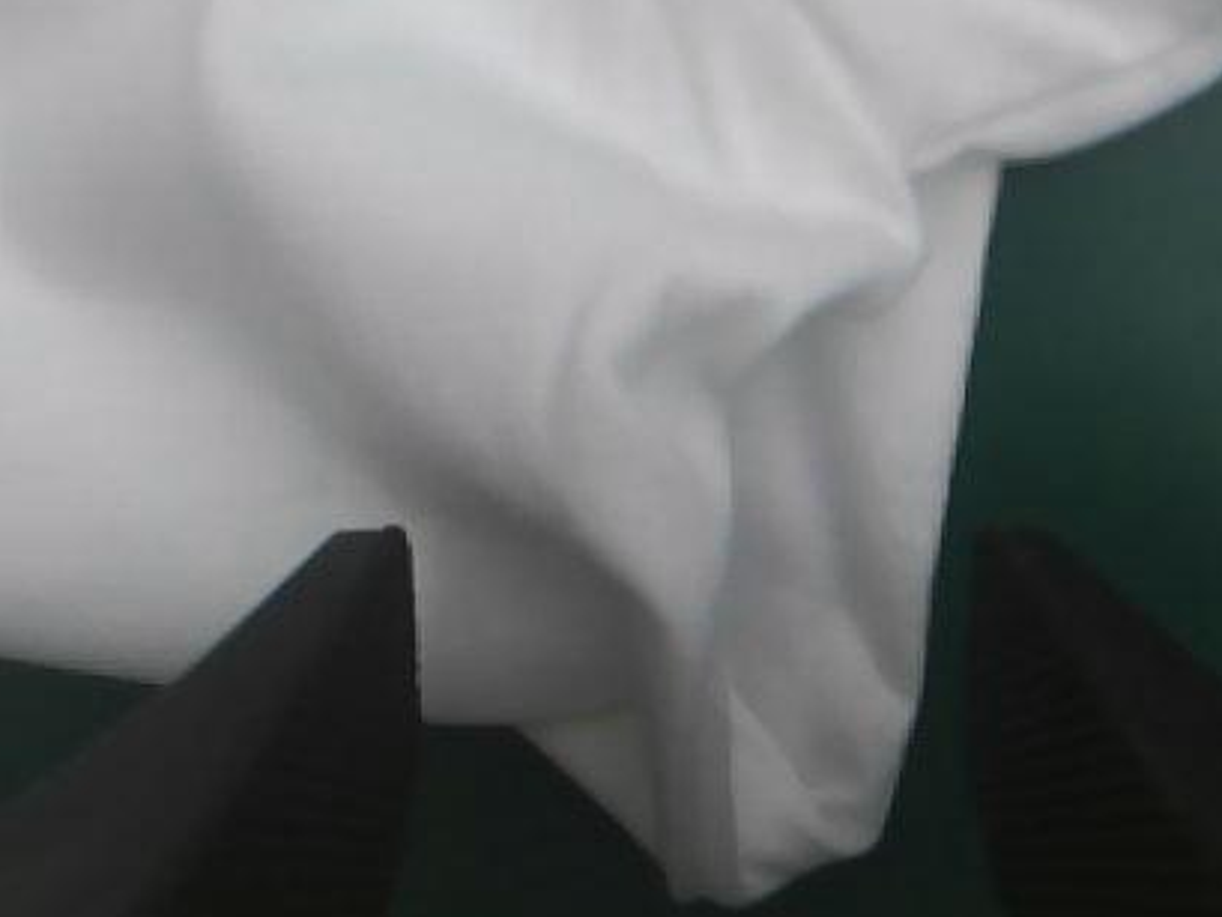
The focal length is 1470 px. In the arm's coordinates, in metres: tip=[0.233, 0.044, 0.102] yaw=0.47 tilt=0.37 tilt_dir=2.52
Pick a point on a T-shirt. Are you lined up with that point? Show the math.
T-shirt: at (422, 64)
Going straight down, the gripper lands at: (709, 581)
Gap right in the picture ≈ -0.030 m
Gap up in the picture ≈ 0.049 m
Picture right, in the arm's axes = (cos(yaw), sin(yaw)) = (cos(0.47), sin(0.47)) = (0.892, 0.453)
Picture up, in the arm's axes = (-sin(yaw), cos(yaw)) = (-0.453, 0.892)
Move = gap right × picture right + gap up × picture up = -0.030 × (0.892, 0.453) + 0.049 × (-0.453, 0.892) = (-0.049, 0.030) m
Target = tip + move = (0.233, 0.044) + (-0.049, 0.030) = (0.184, 0.074) m
Length of the move = √((-0.049)² + 0.030²) = 0.057 m
Lined up (within 0.02 m)? 0.057 ≥ 0.02, so no
